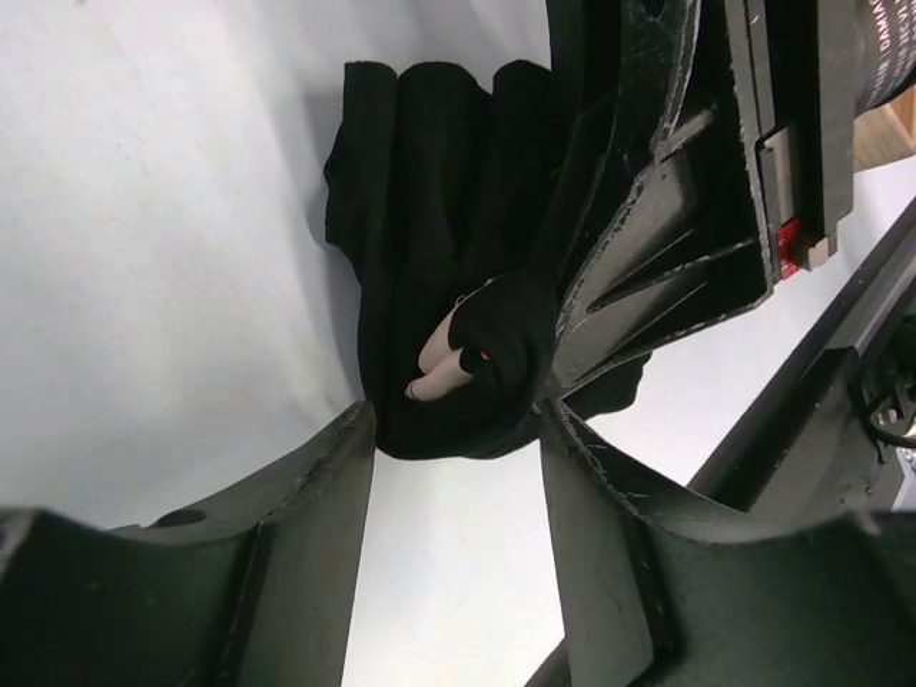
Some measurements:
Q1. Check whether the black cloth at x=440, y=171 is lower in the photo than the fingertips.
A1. no

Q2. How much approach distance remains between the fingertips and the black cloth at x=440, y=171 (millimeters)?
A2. 71mm

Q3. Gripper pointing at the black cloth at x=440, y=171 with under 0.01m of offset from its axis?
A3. no

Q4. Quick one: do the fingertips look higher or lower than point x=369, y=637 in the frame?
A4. higher

